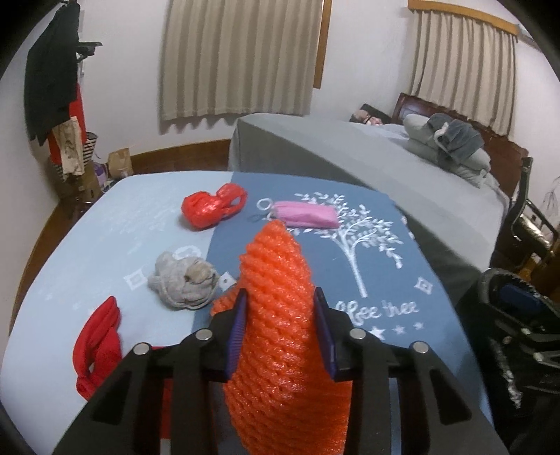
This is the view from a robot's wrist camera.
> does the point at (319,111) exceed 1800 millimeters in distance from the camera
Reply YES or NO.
YES
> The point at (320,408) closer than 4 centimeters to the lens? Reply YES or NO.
NO
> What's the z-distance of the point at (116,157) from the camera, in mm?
It's about 1372 millimeters away.
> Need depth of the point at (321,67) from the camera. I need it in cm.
183.0 centimeters or so.
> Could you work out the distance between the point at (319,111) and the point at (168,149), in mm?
Roughly 1757 millimeters in a straight line.
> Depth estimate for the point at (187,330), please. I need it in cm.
16.2 centimeters or so.
